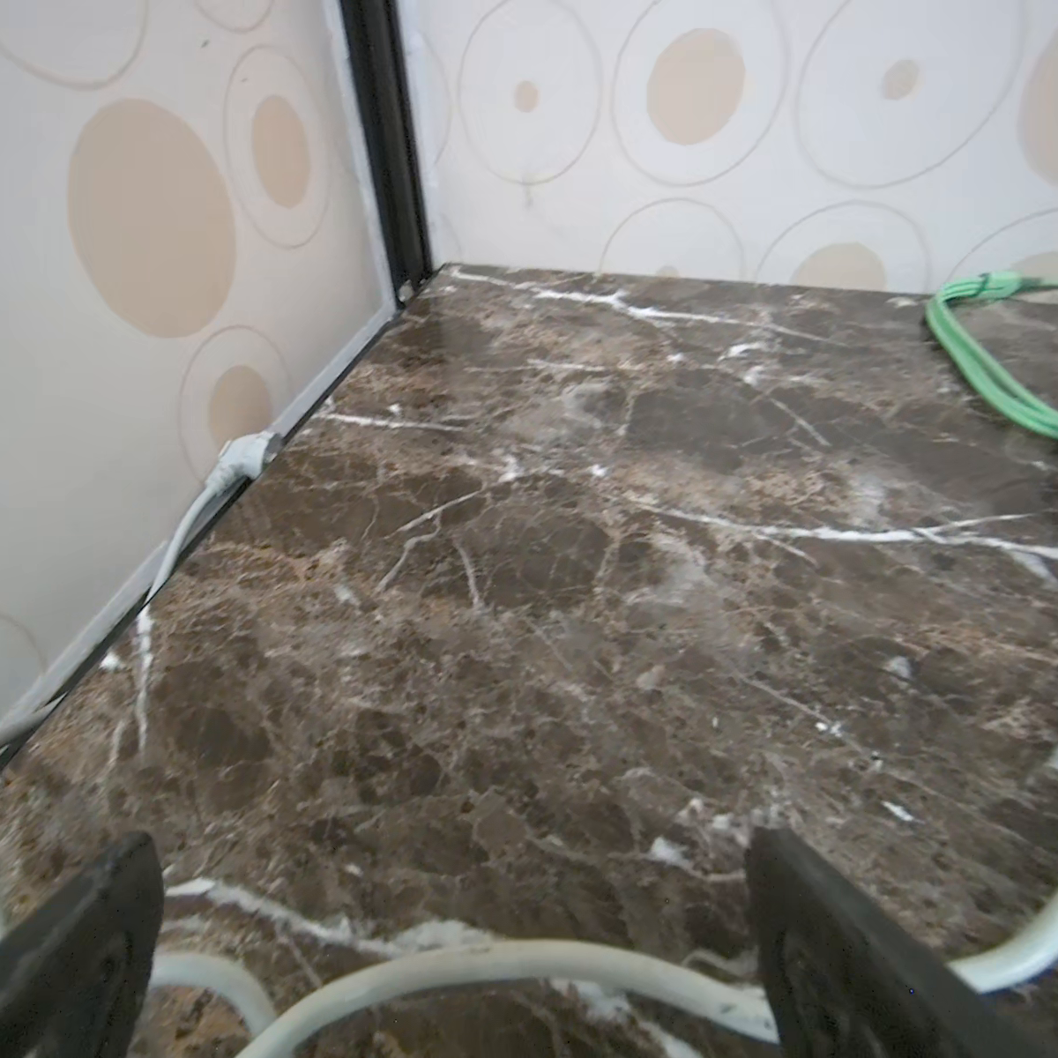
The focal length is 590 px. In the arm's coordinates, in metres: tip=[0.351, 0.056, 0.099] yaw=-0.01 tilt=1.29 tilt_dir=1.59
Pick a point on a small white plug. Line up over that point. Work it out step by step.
Small white plug: at (245, 455)
Spot straight below the gripper: (471, 965)
Error right in the picture ≈ -0.138 m
Error up in the picture ≈ 0.273 m
Picture right, in the arm's axes = (cos(yaw), sin(yaw)) = (cos(-0.01), sin(-0.01)) = (1.000, -0.010)
Picture up, in the arm's axes = (-sin(yaw), cos(yaw)) = (0.010, 1.000)
Move = error right × picture right + error up × picture up = -0.138 × (1.000, -0.010) + 0.273 × (0.010, 1.000) = (-0.135, 0.274) m
Goal = tip + move = (0.351, 0.056) + (-0.135, 0.274) = (0.216, 0.330) m
Distance to move = √((-0.135)² + 0.274²) = 0.305 m
Lined up before the move (within 0.02 m)? 0.305 ≥ 0.02, so no
